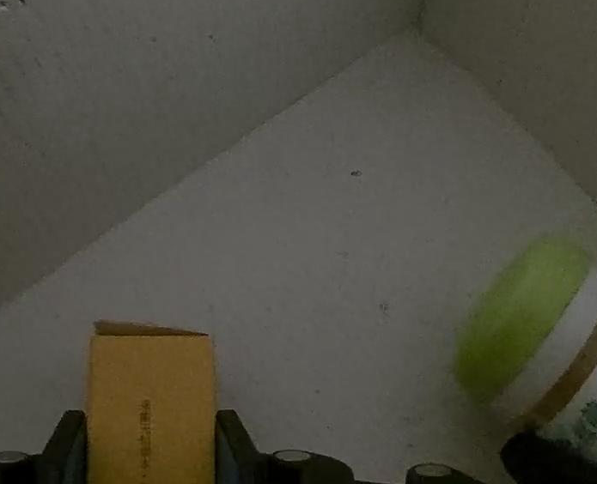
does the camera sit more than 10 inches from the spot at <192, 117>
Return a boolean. False
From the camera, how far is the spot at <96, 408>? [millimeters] I'd estimate 121 millimeters.
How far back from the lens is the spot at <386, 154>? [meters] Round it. That's 0.21 meters.
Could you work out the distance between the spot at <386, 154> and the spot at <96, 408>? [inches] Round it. Close to 5 inches.
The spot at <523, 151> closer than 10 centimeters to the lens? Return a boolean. False
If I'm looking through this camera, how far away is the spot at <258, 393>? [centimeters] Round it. Depth: 18 centimeters.
